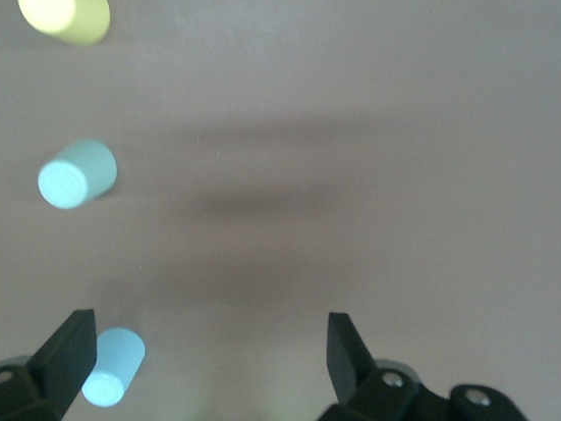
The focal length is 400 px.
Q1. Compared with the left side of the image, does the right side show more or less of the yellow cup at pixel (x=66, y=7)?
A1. less

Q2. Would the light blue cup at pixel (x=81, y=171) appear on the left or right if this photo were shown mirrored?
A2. right

